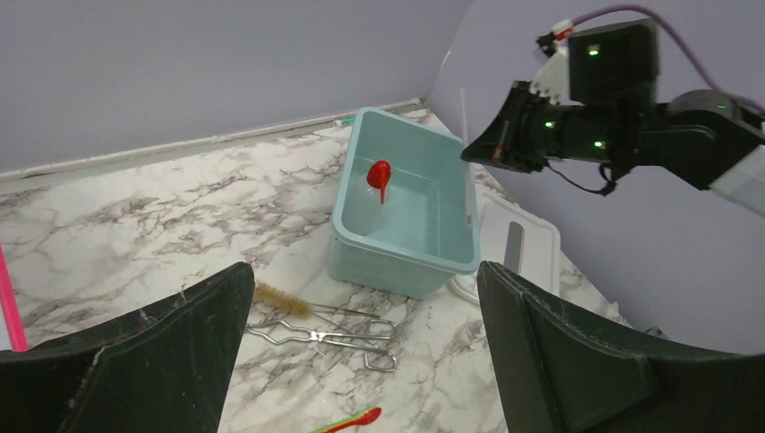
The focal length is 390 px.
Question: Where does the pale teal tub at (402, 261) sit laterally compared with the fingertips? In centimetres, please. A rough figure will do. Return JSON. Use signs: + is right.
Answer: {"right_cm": 3}

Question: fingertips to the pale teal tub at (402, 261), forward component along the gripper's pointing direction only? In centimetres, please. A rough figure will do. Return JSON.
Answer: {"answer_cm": 22}

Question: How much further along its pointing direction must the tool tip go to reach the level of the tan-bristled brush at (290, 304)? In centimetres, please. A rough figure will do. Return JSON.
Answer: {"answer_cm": 18}

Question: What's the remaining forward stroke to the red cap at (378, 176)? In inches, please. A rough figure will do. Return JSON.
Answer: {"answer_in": 14}

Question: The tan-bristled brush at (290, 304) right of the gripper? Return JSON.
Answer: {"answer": false}

